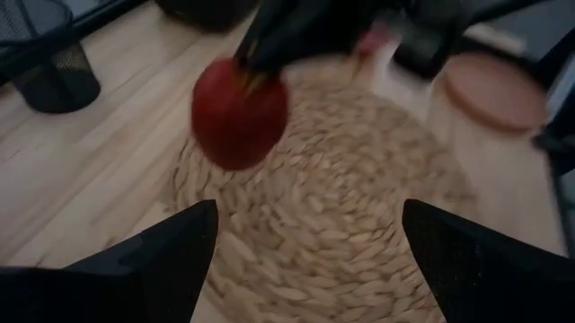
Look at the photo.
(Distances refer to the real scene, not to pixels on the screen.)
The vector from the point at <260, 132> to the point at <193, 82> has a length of 26.3 centimetres.
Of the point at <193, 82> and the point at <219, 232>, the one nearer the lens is the point at <219, 232>.
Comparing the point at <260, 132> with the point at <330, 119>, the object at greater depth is the point at <330, 119>.
